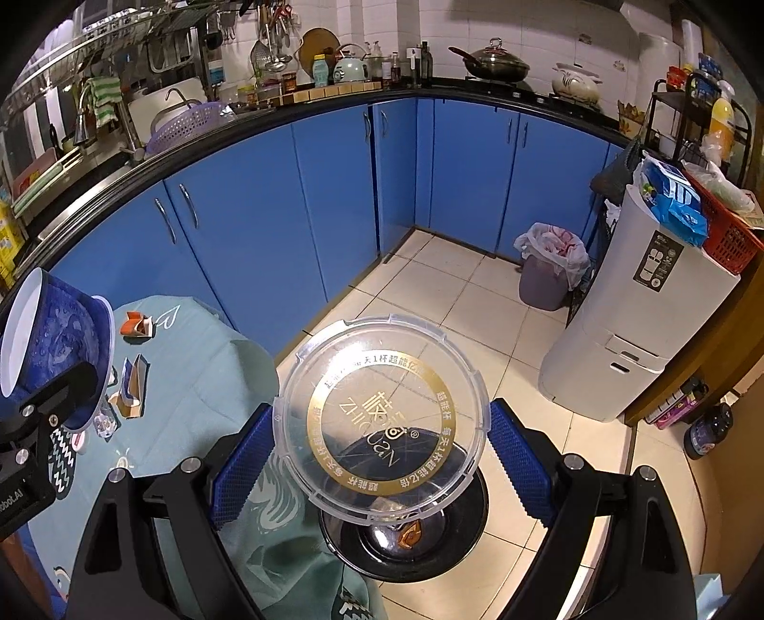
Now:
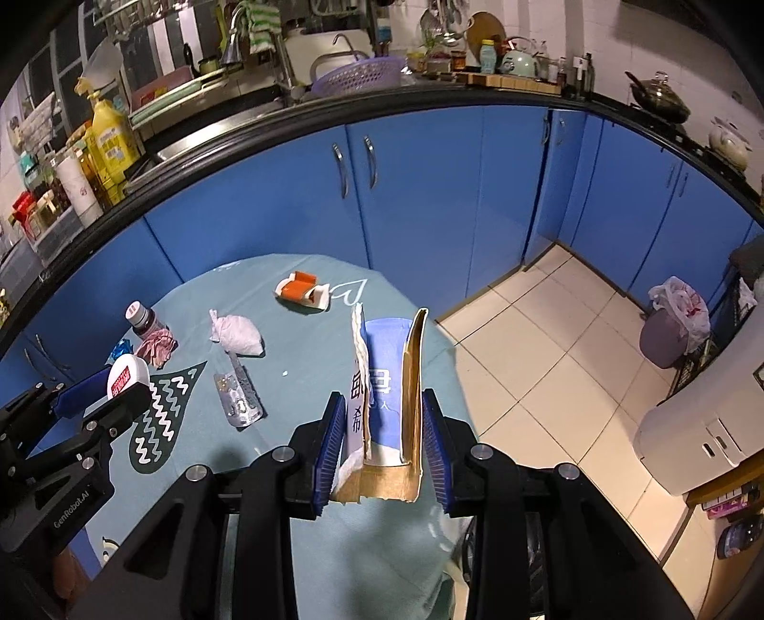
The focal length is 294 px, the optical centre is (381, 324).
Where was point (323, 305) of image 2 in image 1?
[150, 334]
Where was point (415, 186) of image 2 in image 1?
[237, 214]
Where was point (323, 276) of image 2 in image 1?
[151, 311]
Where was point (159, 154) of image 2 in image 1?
[38, 236]
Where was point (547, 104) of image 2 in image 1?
[366, 101]
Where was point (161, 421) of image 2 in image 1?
[65, 454]
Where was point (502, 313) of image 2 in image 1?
[367, 307]
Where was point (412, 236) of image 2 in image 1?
[249, 259]
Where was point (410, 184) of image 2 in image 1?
[232, 214]
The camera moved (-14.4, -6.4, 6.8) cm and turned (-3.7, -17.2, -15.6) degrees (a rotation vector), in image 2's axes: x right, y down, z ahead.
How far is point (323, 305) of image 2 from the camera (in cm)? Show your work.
Same point in image 1: (150, 334)
Lens distortion: too large to triangulate
Estimated depth ≈ 34.3 cm
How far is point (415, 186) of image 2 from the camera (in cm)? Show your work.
Same point in image 1: (237, 214)
Lens distortion: too large to triangulate
Estimated depth ≈ 60.3 cm
